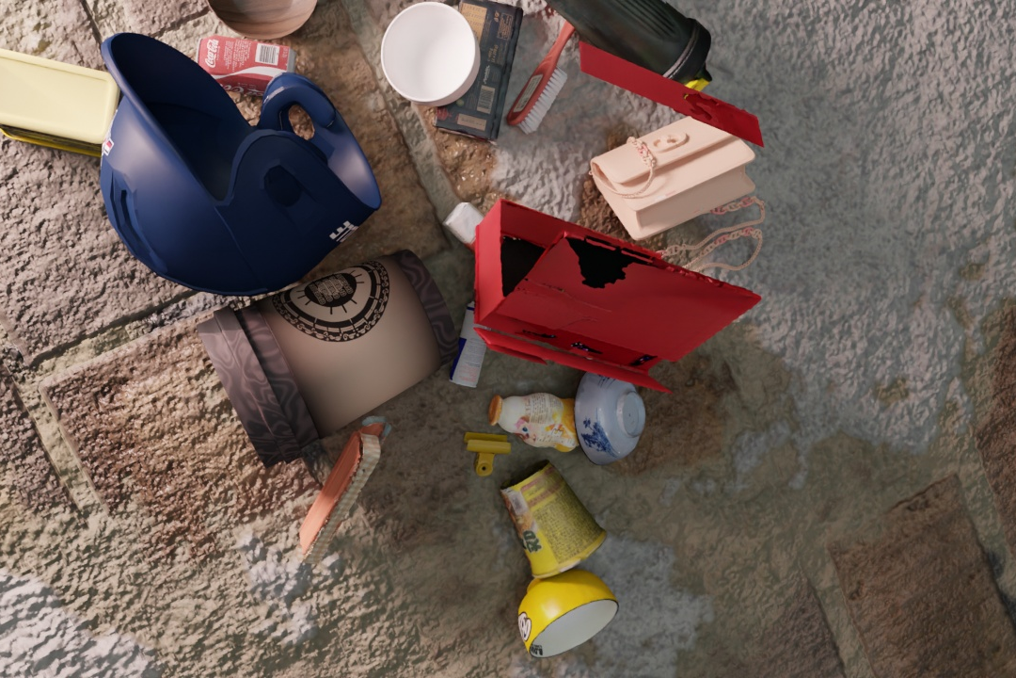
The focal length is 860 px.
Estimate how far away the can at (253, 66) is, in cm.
90.0
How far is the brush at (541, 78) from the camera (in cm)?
97.3
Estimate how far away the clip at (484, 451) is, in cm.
99.7
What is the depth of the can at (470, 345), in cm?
98.0
